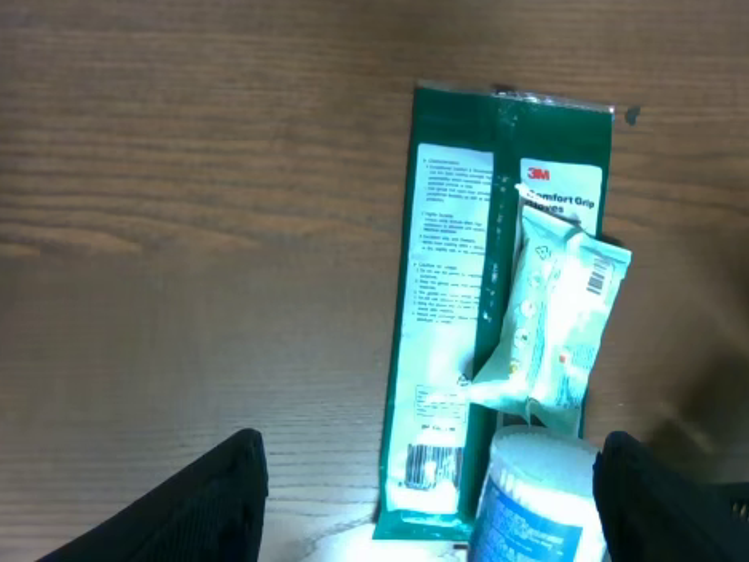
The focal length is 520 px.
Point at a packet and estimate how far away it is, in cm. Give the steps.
Location: (531, 379)
Edge pixels: (522, 414), (579, 228)
Span in the image = √((579 - 522)² + (414 - 228)²) = 195 px
Physical span ≈ 12.5 cm
Depth = focal length · physical span / span in the image = 520 · 12.5 / 195 = 33.3 cm
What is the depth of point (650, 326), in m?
0.37
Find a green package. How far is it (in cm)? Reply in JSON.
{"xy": [499, 139], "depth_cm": 35.2}
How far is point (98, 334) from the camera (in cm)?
32.6
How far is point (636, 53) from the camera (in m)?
0.38
